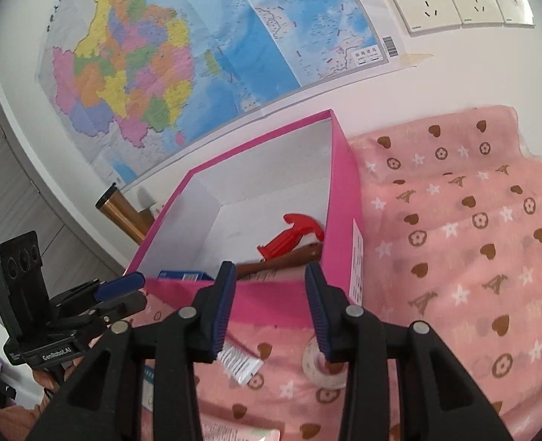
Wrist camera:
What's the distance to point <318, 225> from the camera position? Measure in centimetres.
27.6

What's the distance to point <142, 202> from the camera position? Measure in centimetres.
68.7

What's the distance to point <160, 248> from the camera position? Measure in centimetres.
34.0

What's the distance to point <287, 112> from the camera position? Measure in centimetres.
32.6

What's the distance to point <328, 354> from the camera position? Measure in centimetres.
6.9

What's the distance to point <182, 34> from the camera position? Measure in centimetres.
25.7

